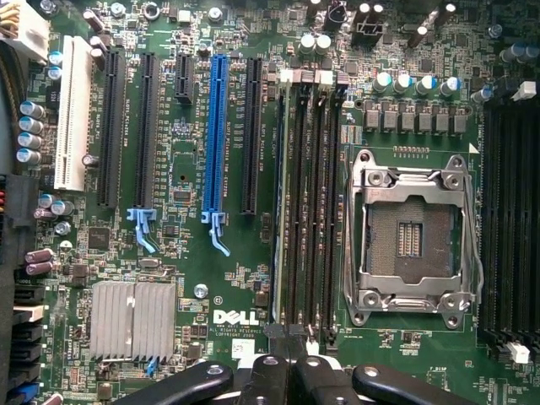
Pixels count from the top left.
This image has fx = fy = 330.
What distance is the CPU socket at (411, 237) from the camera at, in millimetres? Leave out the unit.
195
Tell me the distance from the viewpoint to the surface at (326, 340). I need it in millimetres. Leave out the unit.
182
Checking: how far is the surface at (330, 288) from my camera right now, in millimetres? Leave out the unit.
193
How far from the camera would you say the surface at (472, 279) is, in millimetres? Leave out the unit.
194
